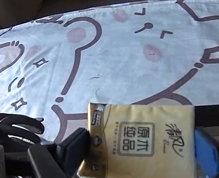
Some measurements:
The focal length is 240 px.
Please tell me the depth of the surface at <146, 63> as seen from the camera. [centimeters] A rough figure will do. About 39 centimeters.
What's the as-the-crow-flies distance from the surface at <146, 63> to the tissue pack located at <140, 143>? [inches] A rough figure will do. Approximately 11 inches.
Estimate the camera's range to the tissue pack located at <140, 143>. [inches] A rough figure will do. 5 inches from the camera.
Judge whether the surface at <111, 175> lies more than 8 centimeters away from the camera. yep
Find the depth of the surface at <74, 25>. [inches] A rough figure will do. About 20 inches.
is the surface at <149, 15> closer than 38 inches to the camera yep
